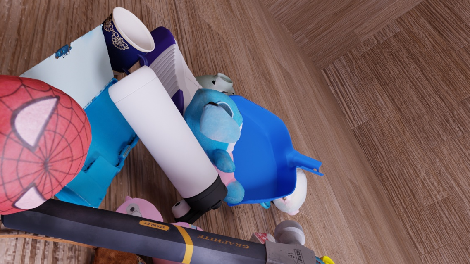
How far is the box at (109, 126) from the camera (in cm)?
50.6
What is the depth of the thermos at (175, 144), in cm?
54.5
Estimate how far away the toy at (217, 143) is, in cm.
65.6
